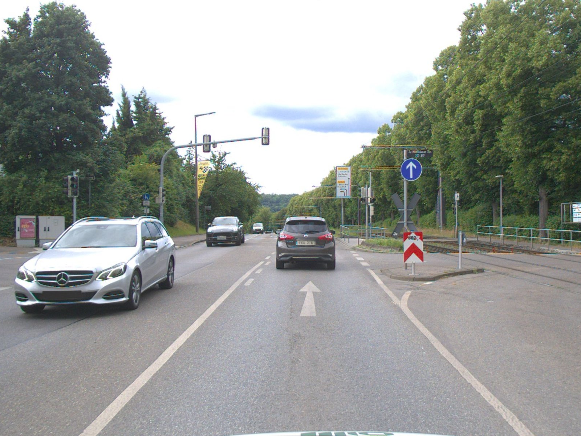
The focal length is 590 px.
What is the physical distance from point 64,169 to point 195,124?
2810cm

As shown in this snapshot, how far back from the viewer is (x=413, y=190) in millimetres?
66291

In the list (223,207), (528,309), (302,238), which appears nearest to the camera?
(528,309)

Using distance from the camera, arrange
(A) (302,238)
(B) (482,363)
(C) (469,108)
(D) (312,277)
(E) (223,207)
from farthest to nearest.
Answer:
1. (E) (223,207)
2. (C) (469,108)
3. (A) (302,238)
4. (D) (312,277)
5. (B) (482,363)

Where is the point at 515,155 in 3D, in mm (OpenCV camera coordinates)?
(13673, -3640, 35104)

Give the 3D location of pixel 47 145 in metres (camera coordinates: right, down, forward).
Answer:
(-11.92, -3.40, 29.34)

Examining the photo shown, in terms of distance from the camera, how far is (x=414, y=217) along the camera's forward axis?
225 ft

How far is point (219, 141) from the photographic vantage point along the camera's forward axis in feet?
109

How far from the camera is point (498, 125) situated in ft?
130

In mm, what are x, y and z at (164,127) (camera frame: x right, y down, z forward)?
(-12958, -8934, 61134)

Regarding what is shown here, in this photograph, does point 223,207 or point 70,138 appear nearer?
point 70,138

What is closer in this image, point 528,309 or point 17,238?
point 528,309

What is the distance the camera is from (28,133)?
2889 centimetres

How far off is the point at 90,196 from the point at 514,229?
26334 millimetres

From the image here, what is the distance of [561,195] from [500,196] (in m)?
7.65

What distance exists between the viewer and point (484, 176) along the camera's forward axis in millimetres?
40763

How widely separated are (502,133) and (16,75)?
91.0 ft

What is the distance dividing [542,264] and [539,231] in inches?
670

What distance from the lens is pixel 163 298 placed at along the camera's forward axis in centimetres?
1119

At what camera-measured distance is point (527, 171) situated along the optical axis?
3518 cm

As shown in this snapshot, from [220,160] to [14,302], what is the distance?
61980mm

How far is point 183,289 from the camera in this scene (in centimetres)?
1249
